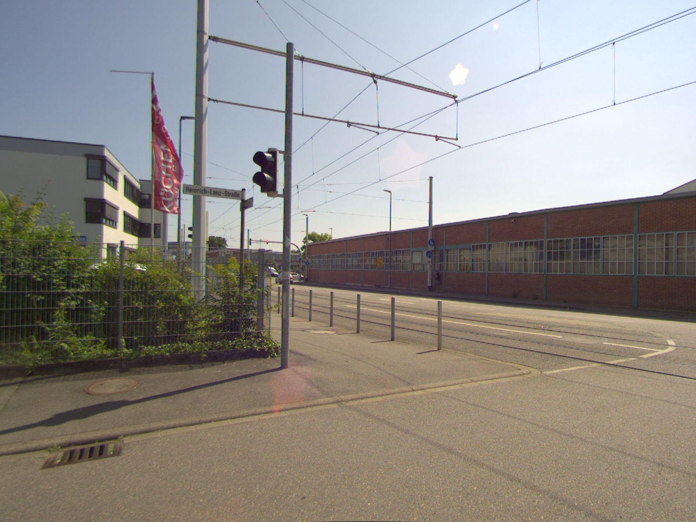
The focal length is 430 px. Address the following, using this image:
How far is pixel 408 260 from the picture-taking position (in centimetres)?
3899

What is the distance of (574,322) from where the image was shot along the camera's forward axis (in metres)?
12.1

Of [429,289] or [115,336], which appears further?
[429,289]

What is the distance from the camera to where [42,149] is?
115ft

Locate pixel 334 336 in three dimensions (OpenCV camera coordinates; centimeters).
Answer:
(-27, 154, 915)

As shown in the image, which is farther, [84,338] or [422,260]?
[422,260]

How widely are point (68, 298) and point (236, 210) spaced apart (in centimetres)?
267

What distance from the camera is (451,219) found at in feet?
109

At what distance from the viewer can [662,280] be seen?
19.7 meters

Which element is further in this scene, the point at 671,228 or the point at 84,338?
the point at 671,228

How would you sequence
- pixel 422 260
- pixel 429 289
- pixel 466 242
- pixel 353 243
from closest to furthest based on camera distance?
1. pixel 466 242
2. pixel 429 289
3. pixel 422 260
4. pixel 353 243

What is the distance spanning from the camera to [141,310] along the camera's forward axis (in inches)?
267

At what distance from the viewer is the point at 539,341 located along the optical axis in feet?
29.7

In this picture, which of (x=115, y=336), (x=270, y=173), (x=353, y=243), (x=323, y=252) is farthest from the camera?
(x=323, y=252)

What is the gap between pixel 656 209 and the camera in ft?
65.5

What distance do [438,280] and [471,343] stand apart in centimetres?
2636

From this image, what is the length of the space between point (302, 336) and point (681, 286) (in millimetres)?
19209

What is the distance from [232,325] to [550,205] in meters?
22.5

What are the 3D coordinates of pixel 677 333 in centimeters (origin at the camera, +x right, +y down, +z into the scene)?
(821, 173, 1031)

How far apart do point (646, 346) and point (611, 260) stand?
15.9m

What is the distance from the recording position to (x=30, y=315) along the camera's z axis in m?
6.01

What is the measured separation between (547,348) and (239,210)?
20.6ft

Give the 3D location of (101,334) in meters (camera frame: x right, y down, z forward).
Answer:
(-3.89, 1.13, 6.94)
